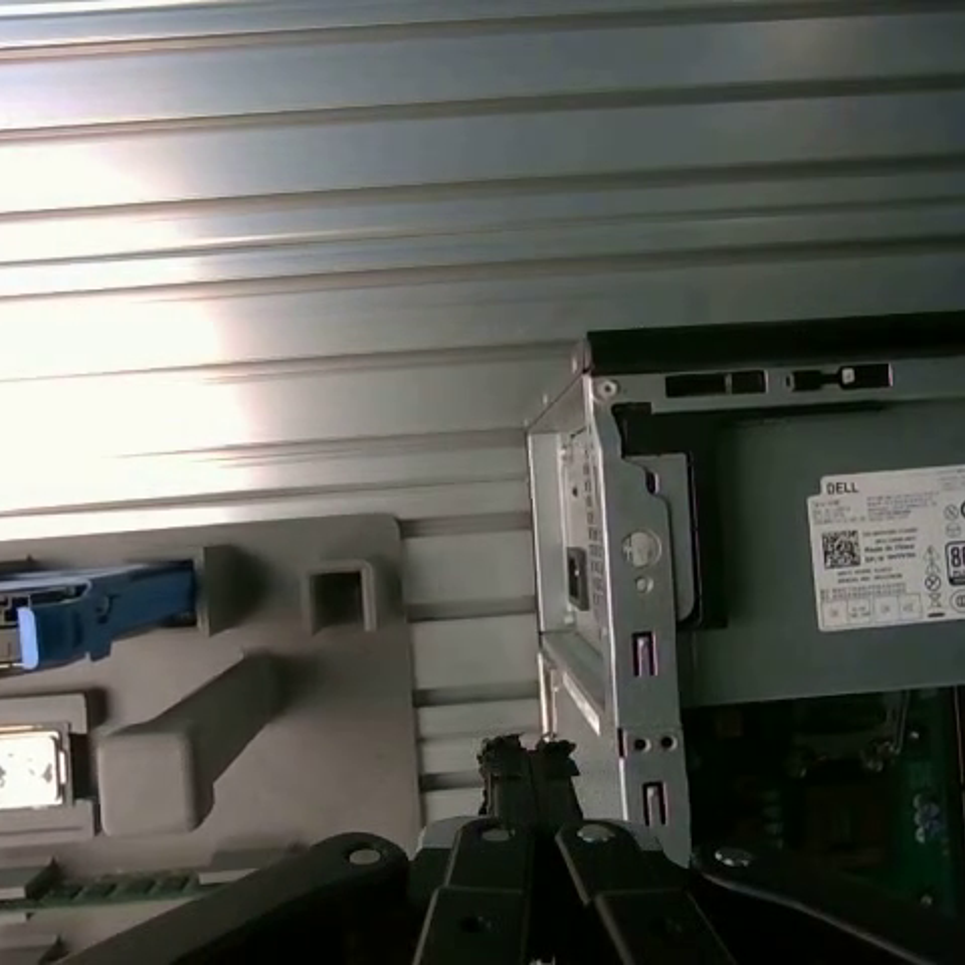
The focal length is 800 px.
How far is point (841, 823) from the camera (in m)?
0.354
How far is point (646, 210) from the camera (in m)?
0.376
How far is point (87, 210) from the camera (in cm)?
37.2
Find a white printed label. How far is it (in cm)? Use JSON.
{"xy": [949, 541], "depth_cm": 21.8}
